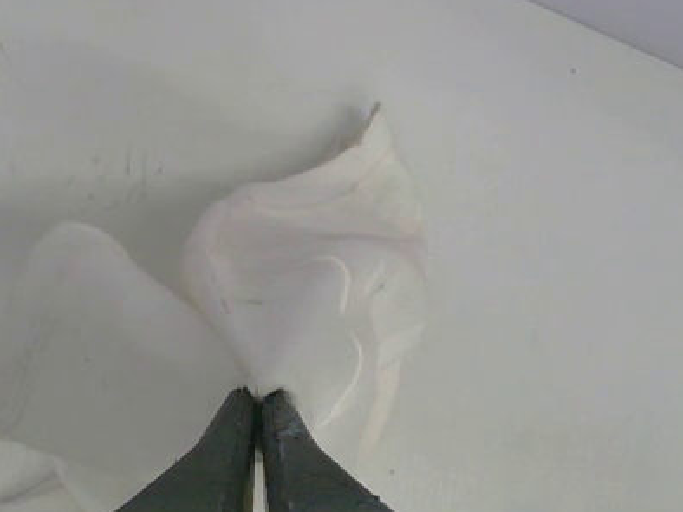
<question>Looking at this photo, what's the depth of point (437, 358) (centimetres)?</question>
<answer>Approximately 50.1 centimetres</answer>
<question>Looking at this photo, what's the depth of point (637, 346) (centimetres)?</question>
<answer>Approximately 57.3 centimetres</answer>
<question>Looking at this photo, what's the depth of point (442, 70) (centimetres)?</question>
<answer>Approximately 53.7 centimetres</answer>
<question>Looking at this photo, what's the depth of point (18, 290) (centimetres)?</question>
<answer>Approximately 39.4 centimetres</answer>
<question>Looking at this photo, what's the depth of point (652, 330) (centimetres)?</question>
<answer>Approximately 58.0 centimetres</answer>
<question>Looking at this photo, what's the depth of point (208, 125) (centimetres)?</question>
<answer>Approximately 46.1 centimetres</answer>
